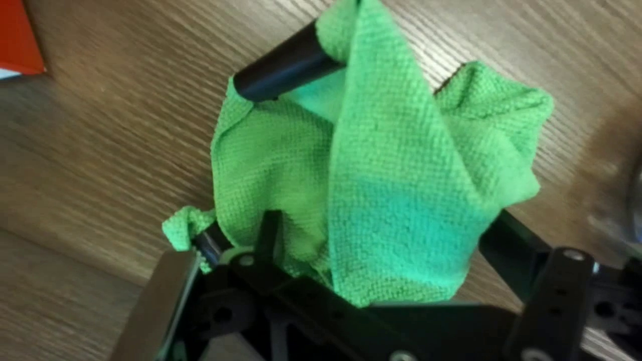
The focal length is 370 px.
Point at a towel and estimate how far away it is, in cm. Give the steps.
Pixel: (388, 164)
Edges: (225, 100), (489, 223)
Size in the image = √((489 - 225)² + (223 - 100)²) = 291 px
Physical size ≈ 10.8 cm
Distance = focal length · physical size / size in the image = 370 · 10.8 / 291 = 13.7 cm
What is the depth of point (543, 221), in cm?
17.7
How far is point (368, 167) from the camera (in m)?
0.128
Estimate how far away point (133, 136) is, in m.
0.156
